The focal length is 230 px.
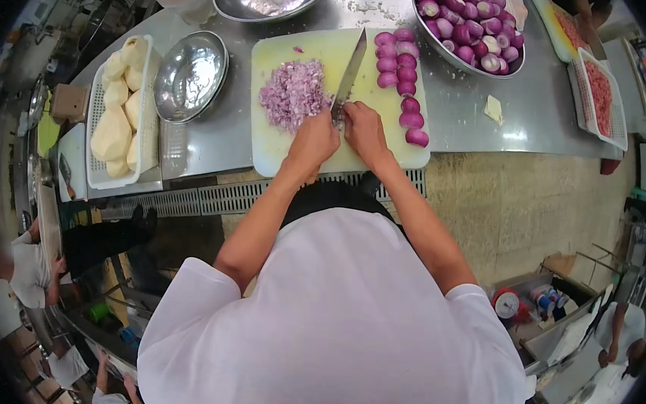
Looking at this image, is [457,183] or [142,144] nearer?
[142,144]

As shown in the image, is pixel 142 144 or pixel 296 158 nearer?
pixel 296 158

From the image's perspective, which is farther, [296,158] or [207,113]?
[207,113]

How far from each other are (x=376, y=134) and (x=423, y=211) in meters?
0.159

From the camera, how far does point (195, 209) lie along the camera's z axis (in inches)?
60.23

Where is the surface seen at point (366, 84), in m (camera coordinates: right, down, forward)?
(0.095, -0.255, 0.456)

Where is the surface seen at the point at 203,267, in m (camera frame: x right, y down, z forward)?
(-0.162, 0.089, 0.279)

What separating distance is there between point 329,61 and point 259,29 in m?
0.234

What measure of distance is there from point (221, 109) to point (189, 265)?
0.426 metres

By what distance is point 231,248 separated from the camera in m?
0.351

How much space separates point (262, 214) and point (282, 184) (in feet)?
0.185

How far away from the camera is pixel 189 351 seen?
14.3 centimetres

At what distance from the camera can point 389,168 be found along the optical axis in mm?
396

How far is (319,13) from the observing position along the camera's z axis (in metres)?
0.462

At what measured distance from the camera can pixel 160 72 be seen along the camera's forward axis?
0.456 metres

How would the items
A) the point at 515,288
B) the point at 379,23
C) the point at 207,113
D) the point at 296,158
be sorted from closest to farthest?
1. the point at 296,158
2. the point at 379,23
3. the point at 207,113
4. the point at 515,288

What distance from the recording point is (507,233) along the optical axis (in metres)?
1.423

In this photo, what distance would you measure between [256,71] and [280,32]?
14.5cm

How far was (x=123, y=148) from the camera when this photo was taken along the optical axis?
1.515ft

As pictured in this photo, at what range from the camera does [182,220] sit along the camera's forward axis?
158.1cm

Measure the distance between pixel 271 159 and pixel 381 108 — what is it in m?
0.263

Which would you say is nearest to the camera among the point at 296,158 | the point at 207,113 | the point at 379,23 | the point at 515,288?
the point at 296,158

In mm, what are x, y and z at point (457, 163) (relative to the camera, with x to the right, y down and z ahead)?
(899, -257, 1361)
